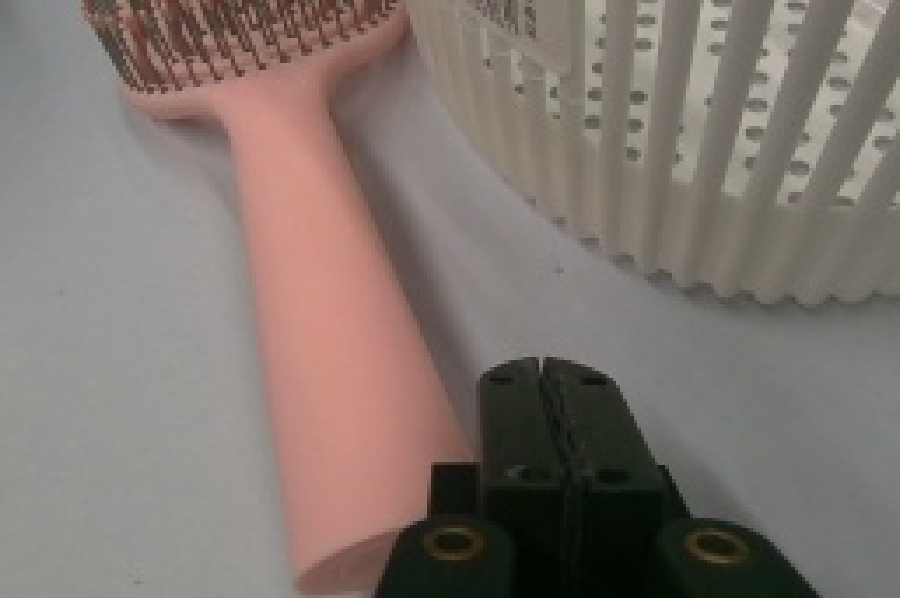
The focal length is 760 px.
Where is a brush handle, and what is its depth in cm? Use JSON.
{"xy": [365, 424], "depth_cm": 10.1}
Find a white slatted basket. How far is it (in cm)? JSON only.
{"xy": [828, 110], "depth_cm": 10.3}
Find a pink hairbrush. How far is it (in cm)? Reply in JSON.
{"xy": [236, 22], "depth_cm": 16.8}
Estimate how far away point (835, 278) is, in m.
0.129
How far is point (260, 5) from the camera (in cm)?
16.9
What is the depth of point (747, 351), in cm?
13.8
